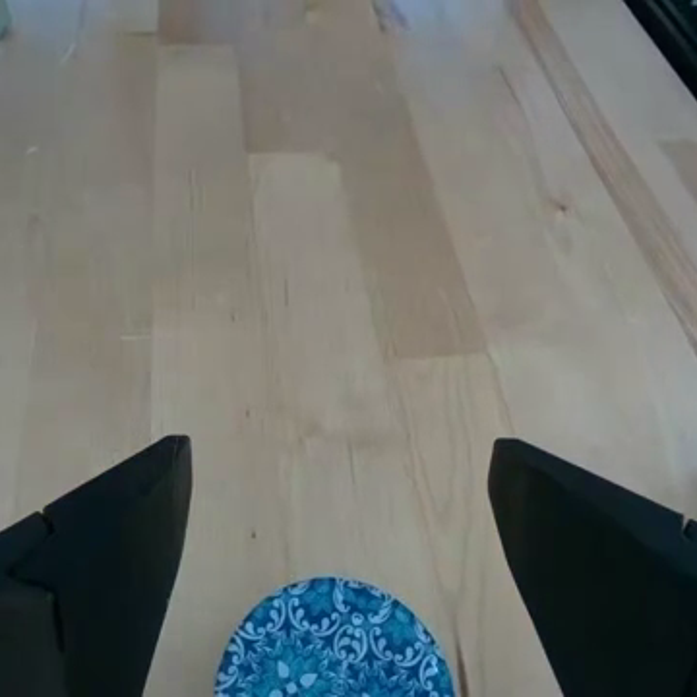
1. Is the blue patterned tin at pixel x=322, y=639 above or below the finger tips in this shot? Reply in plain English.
In the shot, the blue patterned tin at pixel x=322, y=639 is below the finger tips.
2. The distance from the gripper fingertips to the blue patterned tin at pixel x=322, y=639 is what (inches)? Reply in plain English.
From the end effector fingertips to the blue patterned tin at pixel x=322, y=639 it is 3.2 inches.
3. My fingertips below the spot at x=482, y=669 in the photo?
No.
